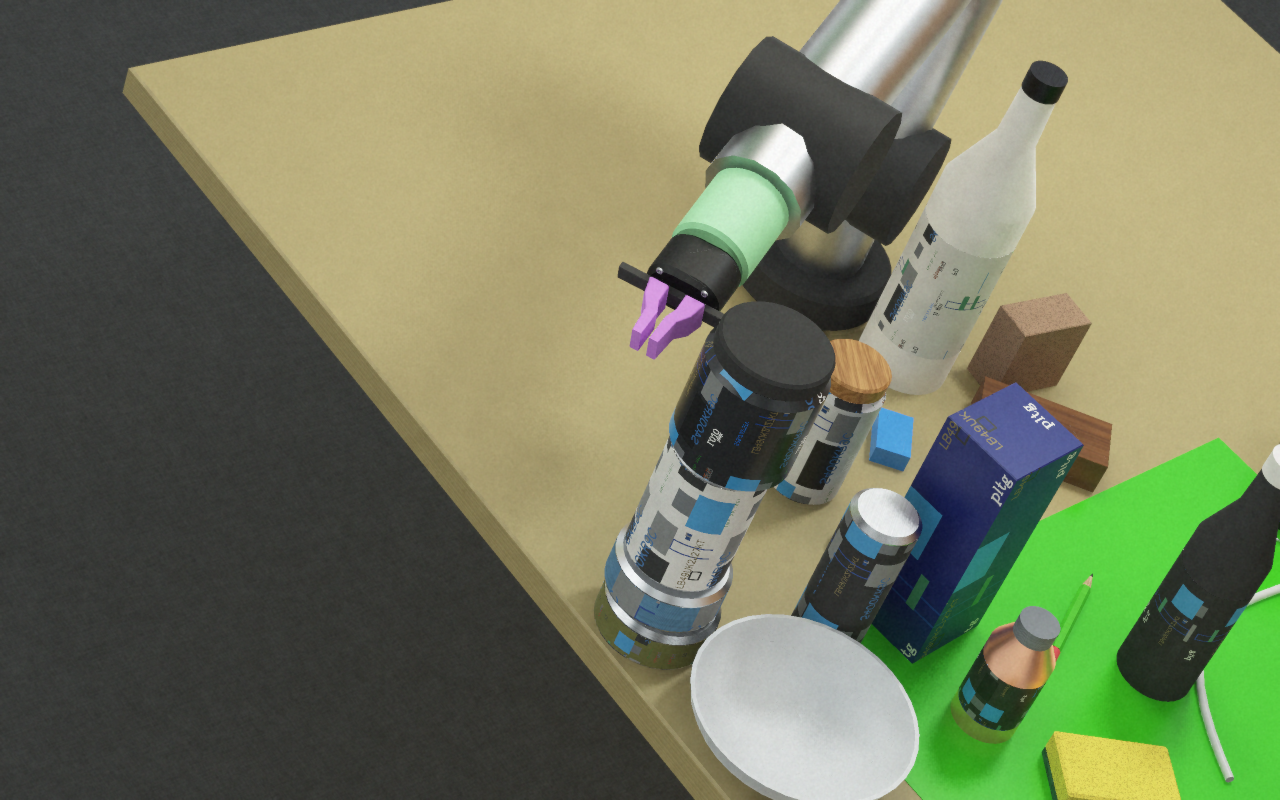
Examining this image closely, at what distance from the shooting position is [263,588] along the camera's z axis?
2.785m

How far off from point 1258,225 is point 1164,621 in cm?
64.1

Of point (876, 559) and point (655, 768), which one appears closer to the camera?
point (876, 559)

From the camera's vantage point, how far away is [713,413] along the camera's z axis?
1.852 m

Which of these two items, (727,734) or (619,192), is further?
(619,192)

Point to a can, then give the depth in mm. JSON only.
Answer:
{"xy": [861, 562], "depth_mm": 1991}

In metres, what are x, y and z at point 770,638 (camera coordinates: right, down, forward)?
(0.091, 0.167, 2.026)

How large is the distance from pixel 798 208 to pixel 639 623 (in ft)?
0.995

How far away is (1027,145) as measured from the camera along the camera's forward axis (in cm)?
216.2

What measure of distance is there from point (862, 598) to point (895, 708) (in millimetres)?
79

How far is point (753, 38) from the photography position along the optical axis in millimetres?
2590

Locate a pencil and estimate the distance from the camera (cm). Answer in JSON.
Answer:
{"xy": [1072, 615], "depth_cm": 216.5}

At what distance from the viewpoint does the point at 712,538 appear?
1.929 metres

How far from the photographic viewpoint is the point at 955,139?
2576 millimetres

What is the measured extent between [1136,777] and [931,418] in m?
0.374

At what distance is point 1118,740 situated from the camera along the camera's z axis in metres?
2.063

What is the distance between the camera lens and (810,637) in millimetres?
2031

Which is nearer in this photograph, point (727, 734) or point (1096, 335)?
point (727, 734)

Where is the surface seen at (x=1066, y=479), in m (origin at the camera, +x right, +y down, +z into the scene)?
(0.336, 0.063, 2.285)
